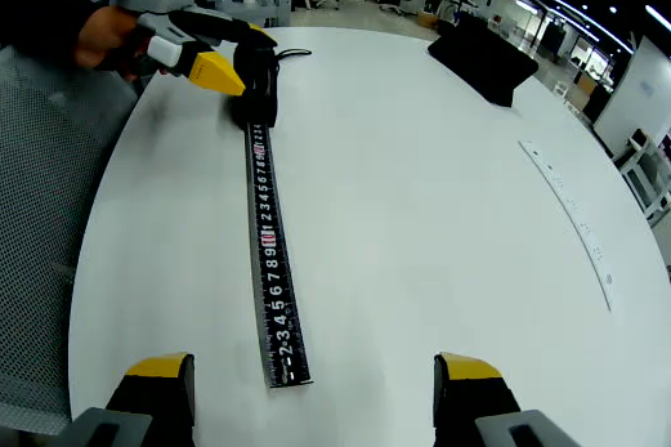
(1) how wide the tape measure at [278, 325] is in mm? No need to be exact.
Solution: About 23 millimeters
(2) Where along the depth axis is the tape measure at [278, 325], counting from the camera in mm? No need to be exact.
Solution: About 159 millimeters
